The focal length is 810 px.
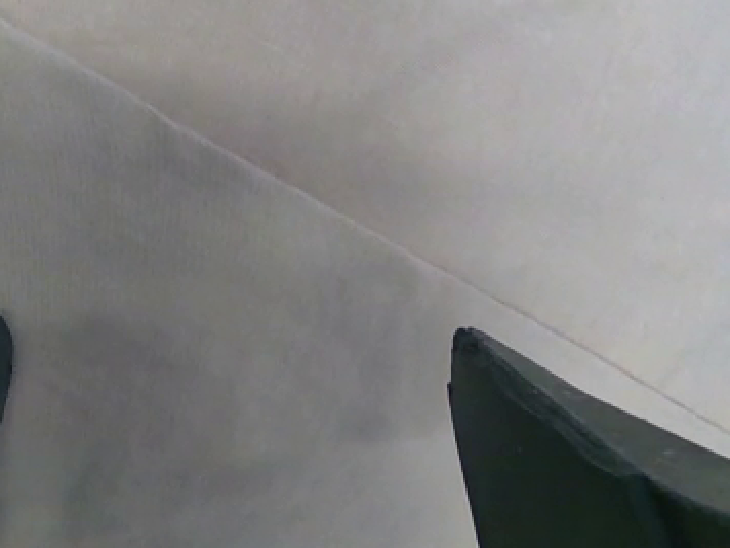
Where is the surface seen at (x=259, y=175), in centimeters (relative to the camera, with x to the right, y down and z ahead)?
(-2.2, -2.1, 16.7)

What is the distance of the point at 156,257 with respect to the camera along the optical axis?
158 mm

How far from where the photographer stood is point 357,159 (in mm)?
178

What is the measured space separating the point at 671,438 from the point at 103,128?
0.357 ft

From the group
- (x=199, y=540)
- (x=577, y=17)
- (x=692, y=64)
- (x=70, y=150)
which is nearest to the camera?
(x=70, y=150)

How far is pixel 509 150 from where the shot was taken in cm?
19.9

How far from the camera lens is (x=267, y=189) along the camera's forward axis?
6.63 inches

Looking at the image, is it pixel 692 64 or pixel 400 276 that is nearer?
pixel 400 276

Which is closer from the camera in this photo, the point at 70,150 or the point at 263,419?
the point at 70,150

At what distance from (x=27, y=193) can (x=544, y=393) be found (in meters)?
0.097

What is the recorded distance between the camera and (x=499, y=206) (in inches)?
7.89

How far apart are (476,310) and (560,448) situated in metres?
0.104

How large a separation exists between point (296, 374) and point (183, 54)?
0.241 feet

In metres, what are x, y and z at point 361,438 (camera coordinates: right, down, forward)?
(-0.001, 0.039, 0.192)

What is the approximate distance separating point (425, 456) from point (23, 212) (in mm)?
113

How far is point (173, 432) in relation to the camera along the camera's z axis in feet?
0.547

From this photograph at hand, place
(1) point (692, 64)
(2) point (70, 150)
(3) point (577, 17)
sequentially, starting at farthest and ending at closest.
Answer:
(1) point (692, 64)
(3) point (577, 17)
(2) point (70, 150)

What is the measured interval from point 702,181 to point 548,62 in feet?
0.213

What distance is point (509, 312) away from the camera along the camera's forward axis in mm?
208

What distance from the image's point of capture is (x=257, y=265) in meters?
0.170

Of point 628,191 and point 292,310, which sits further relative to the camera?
point 628,191

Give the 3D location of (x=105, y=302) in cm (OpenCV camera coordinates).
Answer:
(-5.1, 0.6, 15.4)

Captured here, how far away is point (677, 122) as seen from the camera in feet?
0.742
